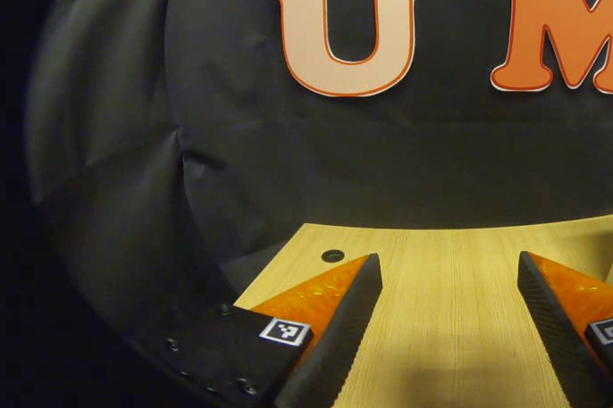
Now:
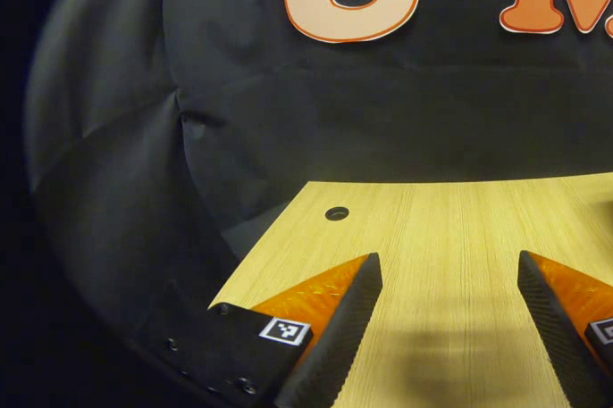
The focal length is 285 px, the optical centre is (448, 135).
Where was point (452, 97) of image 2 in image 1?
[444, 151]
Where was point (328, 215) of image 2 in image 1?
[324, 257]
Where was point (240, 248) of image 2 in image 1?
[239, 283]
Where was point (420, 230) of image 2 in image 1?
[412, 276]
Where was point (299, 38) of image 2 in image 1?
[298, 88]
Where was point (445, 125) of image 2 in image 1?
[437, 177]
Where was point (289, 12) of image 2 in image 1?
[288, 63]
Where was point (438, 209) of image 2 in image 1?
[429, 255]
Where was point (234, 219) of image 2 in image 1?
[232, 254]
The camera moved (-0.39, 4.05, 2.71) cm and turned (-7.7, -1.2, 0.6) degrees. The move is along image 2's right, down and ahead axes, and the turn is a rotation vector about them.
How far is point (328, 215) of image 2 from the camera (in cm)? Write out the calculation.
Match in image 1: (324, 257)
Lens distortion: too large to triangulate
Estimated depth ≈ 53.9 cm
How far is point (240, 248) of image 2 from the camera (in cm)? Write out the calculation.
Match in image 1: (239, 283)
Lens distortion: too large to triangulate
Estimated depth ≈ 53.9 cm
